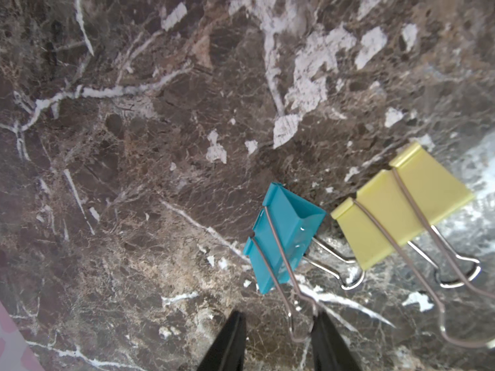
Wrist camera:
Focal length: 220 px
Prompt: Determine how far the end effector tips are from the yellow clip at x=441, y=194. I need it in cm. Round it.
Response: 8 centimeters.

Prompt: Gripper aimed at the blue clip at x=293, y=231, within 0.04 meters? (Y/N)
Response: Y.

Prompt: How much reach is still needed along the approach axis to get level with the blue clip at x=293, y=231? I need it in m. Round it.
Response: 0.03 meters.

